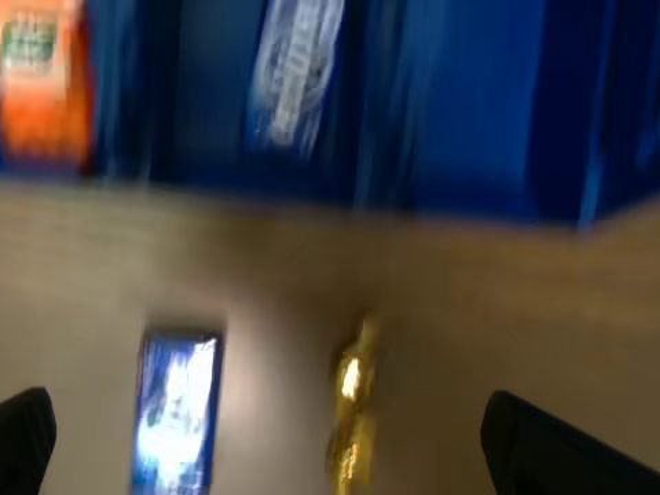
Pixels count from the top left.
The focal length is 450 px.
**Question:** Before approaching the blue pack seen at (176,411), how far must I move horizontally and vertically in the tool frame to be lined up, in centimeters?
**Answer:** 4.6 cm to the left, 8.9 cm down

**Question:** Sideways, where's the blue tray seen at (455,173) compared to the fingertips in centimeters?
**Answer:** 9.1 cm to the right

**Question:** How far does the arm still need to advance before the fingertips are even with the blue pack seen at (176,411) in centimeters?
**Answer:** about 7.3 cm

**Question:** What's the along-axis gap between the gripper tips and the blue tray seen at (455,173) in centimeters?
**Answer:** about 15.1 cm

